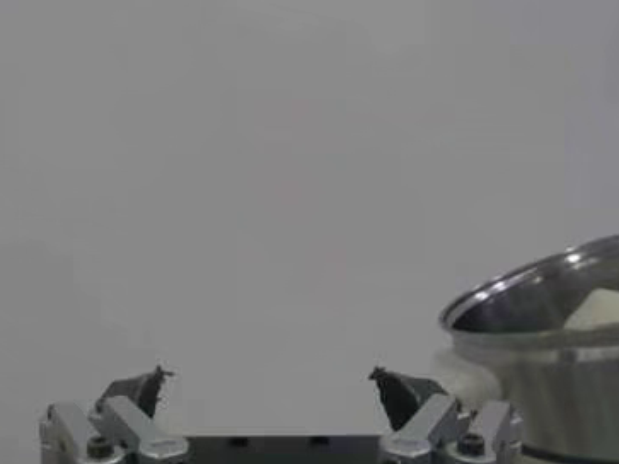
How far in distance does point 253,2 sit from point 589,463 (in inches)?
22.10

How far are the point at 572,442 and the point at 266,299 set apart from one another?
0.40 meters

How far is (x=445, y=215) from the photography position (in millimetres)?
678

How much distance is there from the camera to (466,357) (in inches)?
13.95

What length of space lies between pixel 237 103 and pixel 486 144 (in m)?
0.29

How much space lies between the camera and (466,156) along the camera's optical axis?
0.68 meters

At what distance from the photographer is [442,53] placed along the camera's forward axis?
680mm

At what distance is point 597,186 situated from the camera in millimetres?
708

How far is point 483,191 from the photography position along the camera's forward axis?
2.248 feet

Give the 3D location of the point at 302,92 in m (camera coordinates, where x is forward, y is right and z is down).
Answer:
(0.658, -0.010, -0.160)

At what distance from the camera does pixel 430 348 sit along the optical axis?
2.206ft

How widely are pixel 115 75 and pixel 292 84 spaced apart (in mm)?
207

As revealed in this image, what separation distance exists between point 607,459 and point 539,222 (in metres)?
0.44

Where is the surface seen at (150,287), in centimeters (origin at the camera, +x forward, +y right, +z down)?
(64.3, -18.8, 6.5)

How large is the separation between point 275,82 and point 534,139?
312 mm

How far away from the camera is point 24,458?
630 millimetres

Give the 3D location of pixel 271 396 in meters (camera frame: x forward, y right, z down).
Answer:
(0.658, -0.046, 0.195)

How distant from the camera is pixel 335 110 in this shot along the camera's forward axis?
0.66 metres
